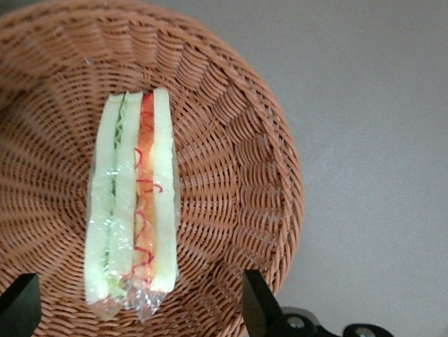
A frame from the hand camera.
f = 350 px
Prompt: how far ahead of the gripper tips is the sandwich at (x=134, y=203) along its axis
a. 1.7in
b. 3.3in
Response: a. 1.7in

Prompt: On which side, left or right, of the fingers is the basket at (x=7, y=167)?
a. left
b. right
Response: a. left

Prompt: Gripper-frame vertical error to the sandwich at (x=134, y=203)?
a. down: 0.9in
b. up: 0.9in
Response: b. up: 0.9in

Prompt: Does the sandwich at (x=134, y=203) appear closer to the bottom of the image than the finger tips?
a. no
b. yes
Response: a. no

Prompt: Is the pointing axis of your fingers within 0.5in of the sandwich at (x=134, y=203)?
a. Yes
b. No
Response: b. No

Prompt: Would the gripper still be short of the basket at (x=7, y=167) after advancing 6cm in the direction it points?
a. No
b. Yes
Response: b. Yes

